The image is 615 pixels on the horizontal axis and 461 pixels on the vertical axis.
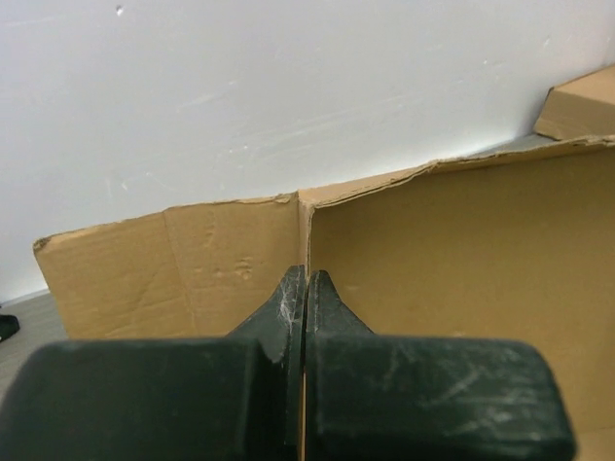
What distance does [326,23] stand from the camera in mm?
384

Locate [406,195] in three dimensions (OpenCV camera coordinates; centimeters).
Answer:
(4.5, -1.6, 17.5)

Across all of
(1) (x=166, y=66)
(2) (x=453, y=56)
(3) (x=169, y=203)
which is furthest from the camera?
(2) (x=453, y=56)

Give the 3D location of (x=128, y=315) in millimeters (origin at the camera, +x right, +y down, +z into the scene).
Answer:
(-86, 41, 183)

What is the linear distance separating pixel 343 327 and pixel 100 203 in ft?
1.25

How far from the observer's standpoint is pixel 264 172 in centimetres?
44.7

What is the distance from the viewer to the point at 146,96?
0.35 metres

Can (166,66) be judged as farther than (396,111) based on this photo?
No

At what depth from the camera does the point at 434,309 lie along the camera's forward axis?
20.0 centimetres

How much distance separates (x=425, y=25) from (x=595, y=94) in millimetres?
257

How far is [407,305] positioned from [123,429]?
180mm

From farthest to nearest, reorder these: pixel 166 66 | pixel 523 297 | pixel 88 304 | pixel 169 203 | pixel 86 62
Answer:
pixel 169 203, pixel 166 66, pixel 86 62, pixel 523 297, pixel 88 304

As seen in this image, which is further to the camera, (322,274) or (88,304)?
(88,304)

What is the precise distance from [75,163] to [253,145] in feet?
0.58

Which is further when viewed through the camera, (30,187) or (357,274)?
(30,187)

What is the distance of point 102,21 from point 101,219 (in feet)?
0.62

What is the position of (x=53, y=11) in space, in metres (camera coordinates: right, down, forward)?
(-0.200, -0.172, 0.297)

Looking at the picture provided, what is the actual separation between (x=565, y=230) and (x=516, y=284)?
37mm

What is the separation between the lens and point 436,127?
1.680 ft

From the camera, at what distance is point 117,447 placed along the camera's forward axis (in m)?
0.03

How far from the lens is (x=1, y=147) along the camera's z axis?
33.2 centimetres

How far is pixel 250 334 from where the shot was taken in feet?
0.28

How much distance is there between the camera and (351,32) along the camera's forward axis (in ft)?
1.31
